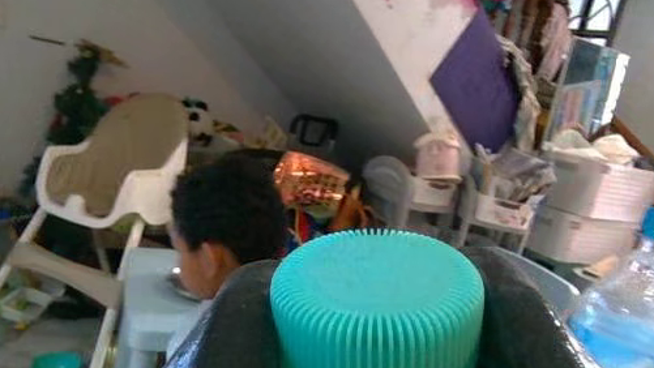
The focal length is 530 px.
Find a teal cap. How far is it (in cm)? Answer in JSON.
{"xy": [377, 308], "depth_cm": 6.8}
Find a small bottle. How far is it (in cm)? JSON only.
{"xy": [635, 321], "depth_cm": 26.3}
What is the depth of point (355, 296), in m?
0.071
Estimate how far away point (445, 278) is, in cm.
7.5
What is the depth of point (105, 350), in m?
1.420
